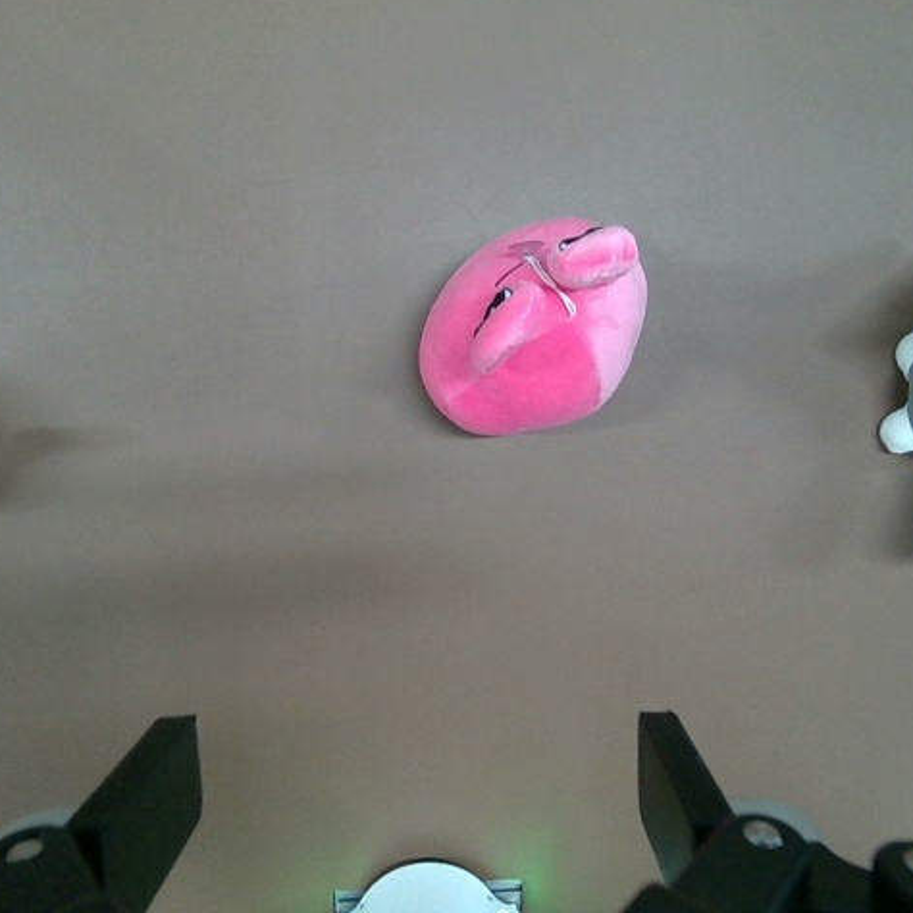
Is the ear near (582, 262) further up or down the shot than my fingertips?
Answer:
Up
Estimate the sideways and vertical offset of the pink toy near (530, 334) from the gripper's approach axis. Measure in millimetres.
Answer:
Right: 56 mm / up: 100 mm
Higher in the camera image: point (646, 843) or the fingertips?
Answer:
The fingertips
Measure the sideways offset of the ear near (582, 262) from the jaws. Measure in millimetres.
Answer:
Right: 85 mm
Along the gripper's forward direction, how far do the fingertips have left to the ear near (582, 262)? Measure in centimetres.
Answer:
About 32.0 cm
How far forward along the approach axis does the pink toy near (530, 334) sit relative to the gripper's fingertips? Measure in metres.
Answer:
About 0.352 m
